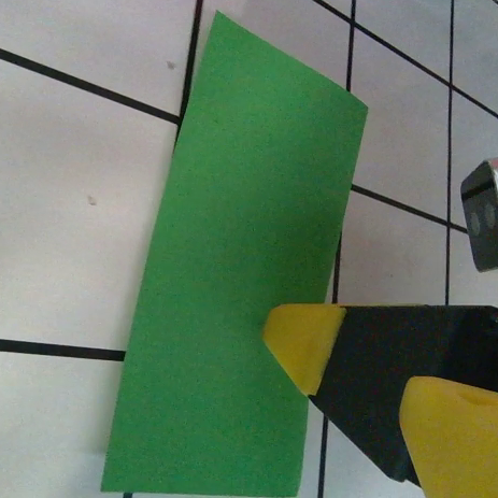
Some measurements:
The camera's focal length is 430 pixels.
The move that takes the tool tip to the green sheet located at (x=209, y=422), in its own frame, is 6 mm to the right, 71 mm down and 54 mm forward.
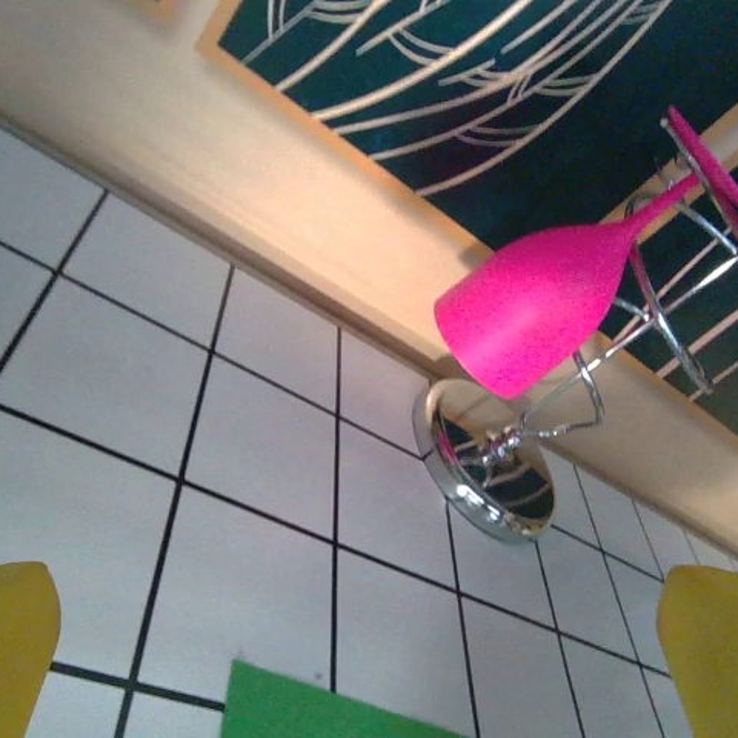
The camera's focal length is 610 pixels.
The move that takes the tool tip to the green sheet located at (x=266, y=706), in its own frame, is 38 mm to the left, 182 mm down and 107 mm forward.
